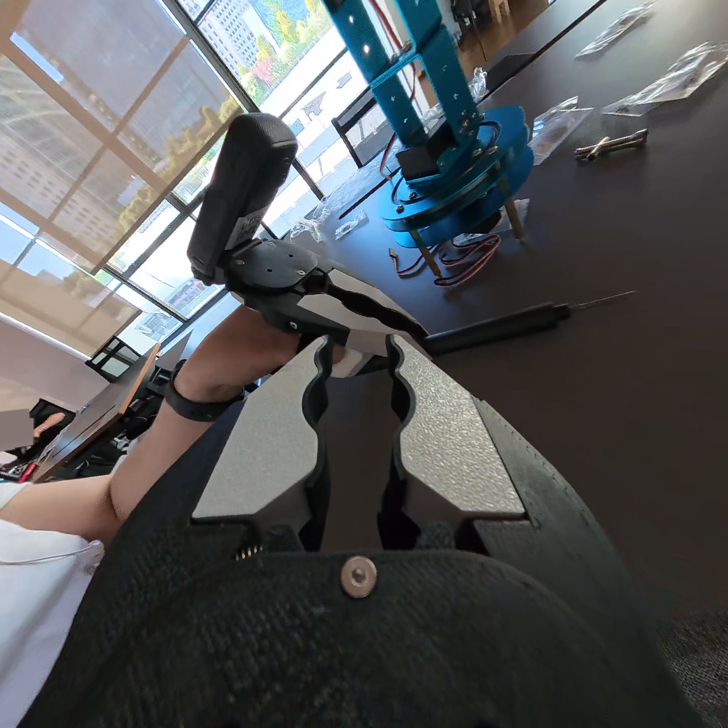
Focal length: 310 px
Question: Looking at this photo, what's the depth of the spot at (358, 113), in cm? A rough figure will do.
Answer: Maybe 205 cm.

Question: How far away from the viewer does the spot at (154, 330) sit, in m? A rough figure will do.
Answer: It's about 4.17 m away.

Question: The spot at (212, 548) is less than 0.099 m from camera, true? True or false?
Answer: true

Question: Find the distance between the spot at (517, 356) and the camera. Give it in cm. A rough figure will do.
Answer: Around 19 cm.

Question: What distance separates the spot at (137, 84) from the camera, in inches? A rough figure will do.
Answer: About 102 in.

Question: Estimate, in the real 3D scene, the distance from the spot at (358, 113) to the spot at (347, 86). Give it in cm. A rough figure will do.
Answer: About 116 cm, straight-line.

